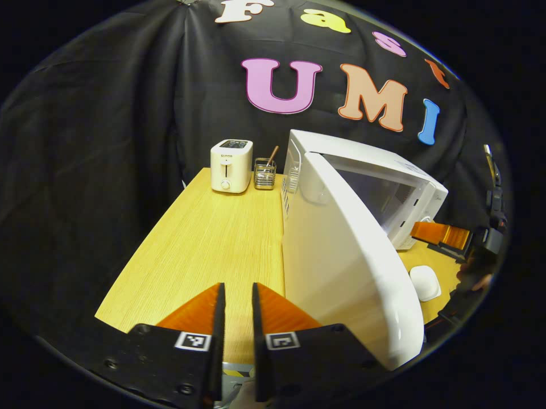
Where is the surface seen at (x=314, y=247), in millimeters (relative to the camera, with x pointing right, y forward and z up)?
(52, 213, -58)

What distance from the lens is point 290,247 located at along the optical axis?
33.6 centimetres

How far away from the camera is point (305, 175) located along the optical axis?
0.961 ft

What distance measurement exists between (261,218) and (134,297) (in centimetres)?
38.7

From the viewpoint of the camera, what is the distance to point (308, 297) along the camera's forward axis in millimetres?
191

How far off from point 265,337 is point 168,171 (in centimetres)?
85.8

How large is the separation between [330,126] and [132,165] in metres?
0.760

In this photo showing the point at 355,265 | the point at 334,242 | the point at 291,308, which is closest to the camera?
the point at 291,308

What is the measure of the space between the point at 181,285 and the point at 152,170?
1.894 feet

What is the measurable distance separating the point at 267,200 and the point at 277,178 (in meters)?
0.205

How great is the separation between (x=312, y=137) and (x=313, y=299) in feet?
1.337

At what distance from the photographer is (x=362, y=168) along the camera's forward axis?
311mm

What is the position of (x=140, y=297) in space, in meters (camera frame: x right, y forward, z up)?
(-0.226, 0.219, -0.192)

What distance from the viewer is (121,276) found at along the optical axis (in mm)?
239

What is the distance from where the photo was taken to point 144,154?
534mm

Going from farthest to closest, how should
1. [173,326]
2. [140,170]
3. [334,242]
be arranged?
1. [140,170]
2. [334,242]
3. [173,326]

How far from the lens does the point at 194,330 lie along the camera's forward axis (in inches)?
2.43

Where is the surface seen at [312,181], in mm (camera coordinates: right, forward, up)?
(56, 250, 36)

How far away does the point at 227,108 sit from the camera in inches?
26.34

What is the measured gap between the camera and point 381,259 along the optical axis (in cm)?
10.0

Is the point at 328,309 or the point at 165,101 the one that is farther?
the point at 165,101

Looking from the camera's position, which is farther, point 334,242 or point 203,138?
point 203,138

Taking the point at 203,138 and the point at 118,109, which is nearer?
the point at 118,109
